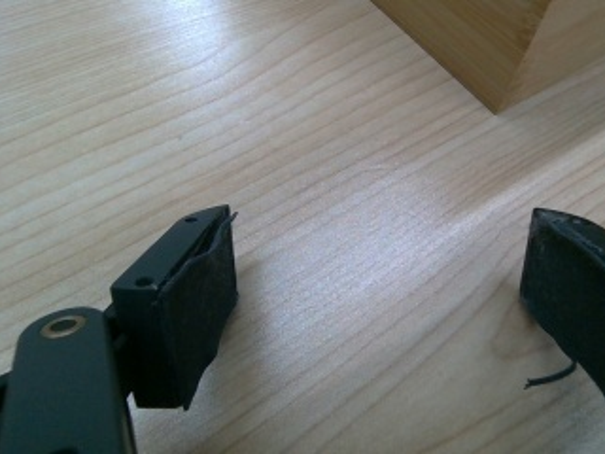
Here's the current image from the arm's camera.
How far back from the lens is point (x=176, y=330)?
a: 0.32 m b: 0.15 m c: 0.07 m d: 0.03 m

c

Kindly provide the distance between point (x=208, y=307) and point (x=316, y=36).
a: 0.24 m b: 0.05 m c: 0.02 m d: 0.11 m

d

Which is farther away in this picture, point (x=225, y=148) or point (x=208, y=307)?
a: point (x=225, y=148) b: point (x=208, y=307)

a

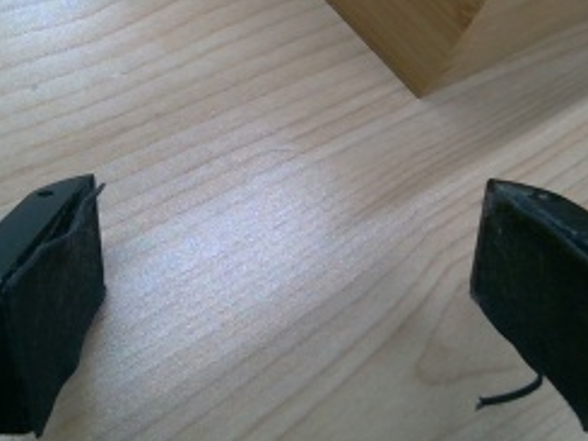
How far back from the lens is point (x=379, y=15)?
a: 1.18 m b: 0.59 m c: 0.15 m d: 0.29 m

c

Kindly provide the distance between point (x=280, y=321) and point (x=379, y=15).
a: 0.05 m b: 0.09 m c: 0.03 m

b

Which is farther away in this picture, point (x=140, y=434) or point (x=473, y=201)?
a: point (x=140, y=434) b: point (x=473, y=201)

b

